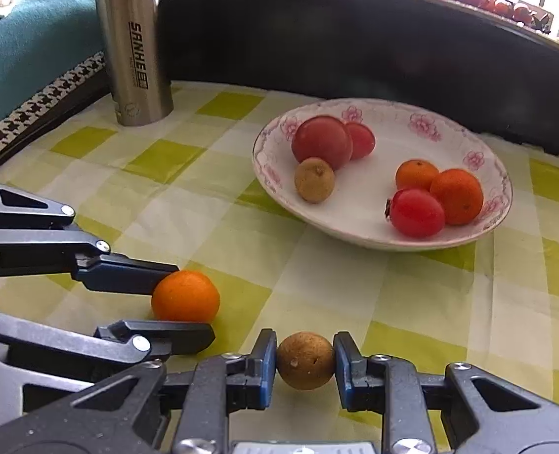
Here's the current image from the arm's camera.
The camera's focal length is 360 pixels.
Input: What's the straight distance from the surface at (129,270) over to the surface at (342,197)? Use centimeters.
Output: Roughly 14.8 cm.
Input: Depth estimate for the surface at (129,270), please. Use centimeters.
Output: The surface at (129,270) sits about 16.5 cm away.
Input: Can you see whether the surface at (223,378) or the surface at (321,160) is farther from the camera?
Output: the surface at (321,160)
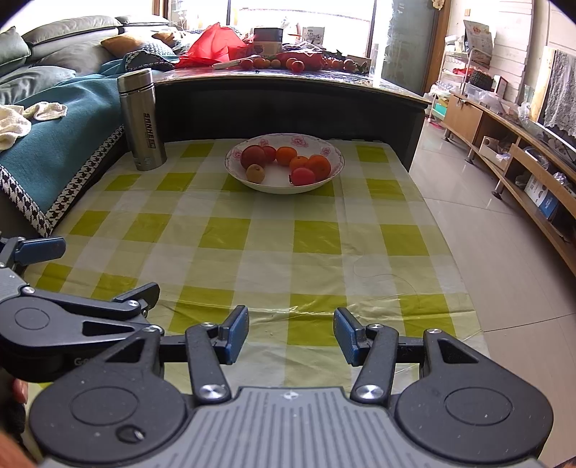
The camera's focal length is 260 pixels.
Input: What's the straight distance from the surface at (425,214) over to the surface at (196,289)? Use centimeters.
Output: Roughly 32.1 cm.
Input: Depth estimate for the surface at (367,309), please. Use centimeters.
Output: The surface at (367,309) sits about 25.0 cm away.
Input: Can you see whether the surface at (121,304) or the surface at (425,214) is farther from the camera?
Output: the surface at (425,214)
